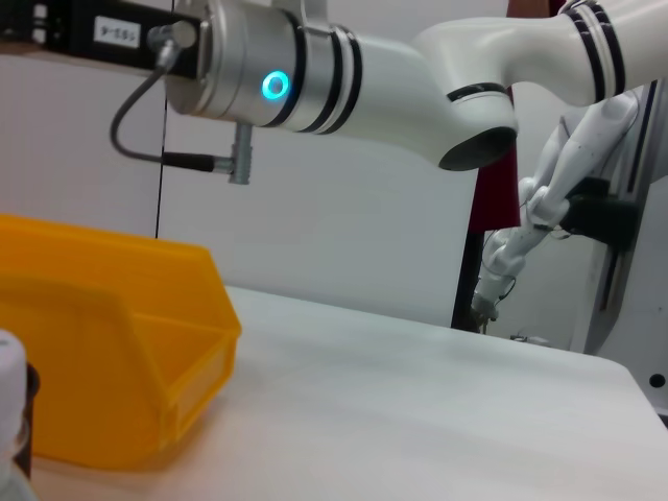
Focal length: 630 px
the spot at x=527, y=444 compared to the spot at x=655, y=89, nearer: spot at x=527, y=444
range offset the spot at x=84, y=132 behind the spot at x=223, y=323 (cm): 32.4
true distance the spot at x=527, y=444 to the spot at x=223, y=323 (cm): 25.8
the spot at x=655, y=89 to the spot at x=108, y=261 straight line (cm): 177.3
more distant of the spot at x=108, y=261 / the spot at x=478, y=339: spot at x=478, y=339
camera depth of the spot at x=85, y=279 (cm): 49.9
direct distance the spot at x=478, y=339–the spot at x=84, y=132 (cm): 55.5
